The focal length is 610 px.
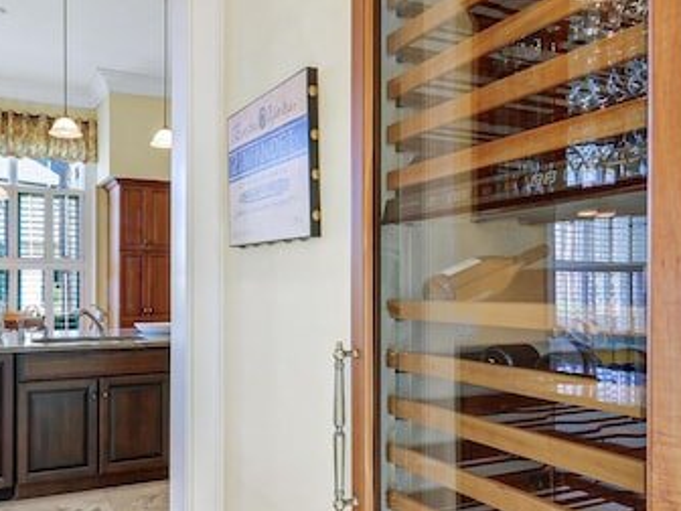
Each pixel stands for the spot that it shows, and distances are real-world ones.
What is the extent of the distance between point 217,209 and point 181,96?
45 centimetres

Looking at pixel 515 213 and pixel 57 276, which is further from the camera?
pixel 57 276

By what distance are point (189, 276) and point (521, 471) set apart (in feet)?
4.71

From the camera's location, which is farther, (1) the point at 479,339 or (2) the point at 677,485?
(1) the point at 479,339

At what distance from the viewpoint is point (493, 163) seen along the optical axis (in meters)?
1.15

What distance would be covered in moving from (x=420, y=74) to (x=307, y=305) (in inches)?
25.0

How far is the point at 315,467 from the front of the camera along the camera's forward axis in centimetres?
156

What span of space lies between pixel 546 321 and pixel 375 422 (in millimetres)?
505

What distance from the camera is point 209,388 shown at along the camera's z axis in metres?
2.15

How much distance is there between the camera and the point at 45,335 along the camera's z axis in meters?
4.08

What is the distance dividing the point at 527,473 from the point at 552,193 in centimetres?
45

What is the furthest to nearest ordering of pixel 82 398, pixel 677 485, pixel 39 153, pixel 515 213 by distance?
pixel 39 153, pixel 82 398, pixel 515 213, pixel 677 485

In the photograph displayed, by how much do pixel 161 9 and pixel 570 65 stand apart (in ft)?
15.7

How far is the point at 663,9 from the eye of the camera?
2.79ft

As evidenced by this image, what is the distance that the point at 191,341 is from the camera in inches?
85.3

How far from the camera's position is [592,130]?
971 mm

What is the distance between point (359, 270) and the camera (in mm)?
1408

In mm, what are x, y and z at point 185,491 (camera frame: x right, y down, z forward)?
(-571, 869, 2142)

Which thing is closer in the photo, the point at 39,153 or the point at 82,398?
the point at 82,398

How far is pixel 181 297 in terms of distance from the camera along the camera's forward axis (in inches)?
87.4

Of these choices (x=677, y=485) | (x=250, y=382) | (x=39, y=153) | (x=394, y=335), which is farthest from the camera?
(x=39, y=153)

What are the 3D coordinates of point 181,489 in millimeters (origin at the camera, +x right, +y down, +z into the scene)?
(-591, 870, 2160)

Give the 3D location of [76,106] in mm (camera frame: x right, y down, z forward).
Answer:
(-3103, -1744, 6919)
